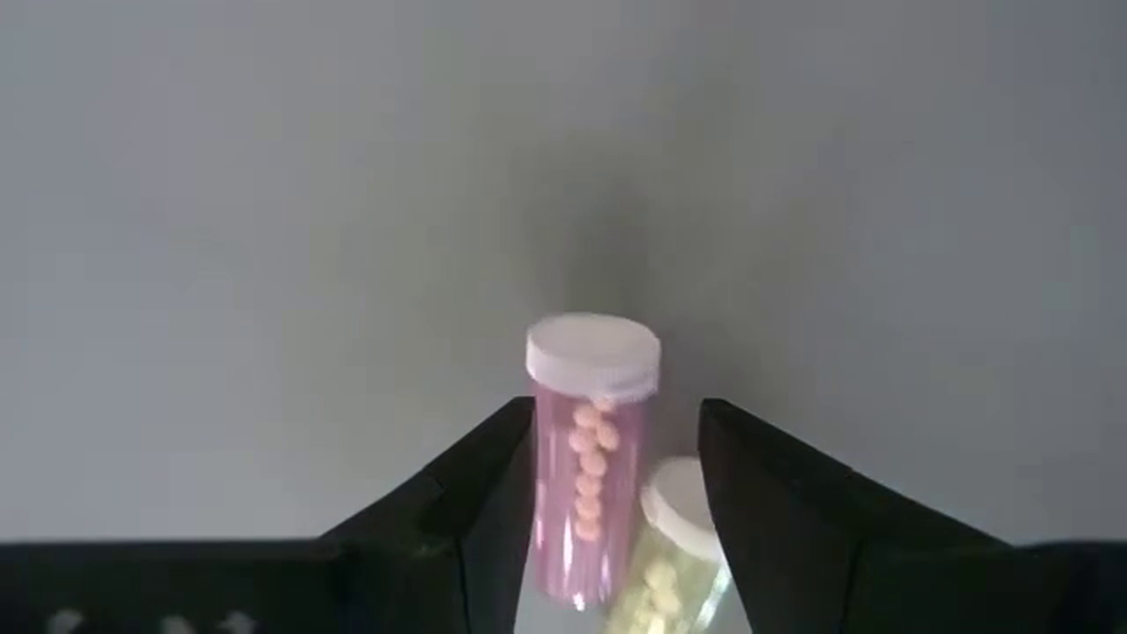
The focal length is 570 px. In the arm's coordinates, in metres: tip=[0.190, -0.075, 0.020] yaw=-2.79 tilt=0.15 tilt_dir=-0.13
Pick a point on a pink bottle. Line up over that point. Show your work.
Pink bottle: pixel (592, 469)
Where the gripper would land: (622, 415)
Offset right in the picture: about -0.006 m
Offset up in the picture: about -0.014 m
Picture right, in the arm's axes = (cos(yaw), sin(yaw)) = (cos(-2.79), sin(-2.79)) = (-0.939, -0.344)
Picture up, in the arm's axes = (-sin(yaw), cos(yaw)) = (0.344, -0.939)
Move = offset right * picture right + offset up * picture up = -0.006 * (-0.939, -0.344) + (-0.014) * (0.344, -0.939) = (0.001, 0.015) m
Target = tip + move = (0.190, -0.075) + (0.001, 0.015) = (0.191, -0.060) m
Distance to move = sqrt(0.001^2 + 0.015^2) = 0.015 m
Lined up before moving (within 0.02 m)? 0.015 < 0.02, so yes
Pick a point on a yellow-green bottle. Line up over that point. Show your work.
Yellow-green bottle: pixel (661, 555)
Where the gripper would land: (622, 415)
Offset right in the picture: about 0.010 m
Offset up in the picture: about -0.038 m
Picture right, in the arm's axes = (cos(yaw), sin(yaw)) = (cos(-2.79), sin(-2.79)) = (-0.939, -0.344)
Picture up, in the arm's axes = (-sin(yaw), cos(yaw)) = (0.344, -0.939)
Move = offset right * picture right + offset up * picture up = 0.010 * (-0.939, -0.344) + (-0.038) * (0.344, -0.939) = (-0.022, 0.032) m
Target = tip + move = (0.190, -0.075) + (-0.022, 0.032) = (0.168, -0.043) m
Distance to move = sqrt((-0.022)^2 + 0.032^2) = 0.039 m
Lined up before moving (within 0.02 m)? 0.039 >= 0.02, so no
